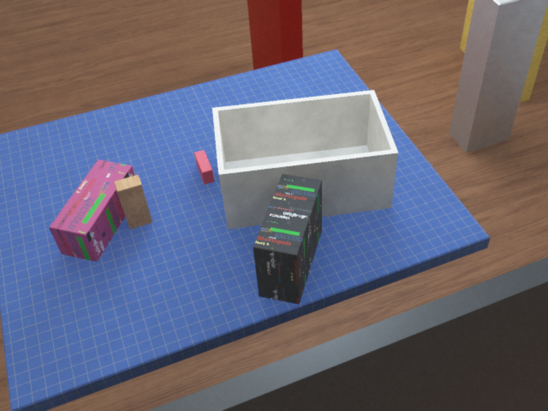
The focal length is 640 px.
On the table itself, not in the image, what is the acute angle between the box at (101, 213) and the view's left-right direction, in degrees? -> 73
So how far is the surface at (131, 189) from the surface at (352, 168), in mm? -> 345
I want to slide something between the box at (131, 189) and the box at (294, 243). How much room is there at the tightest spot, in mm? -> 215
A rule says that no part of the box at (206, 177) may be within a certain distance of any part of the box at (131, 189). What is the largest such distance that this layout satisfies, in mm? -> 108
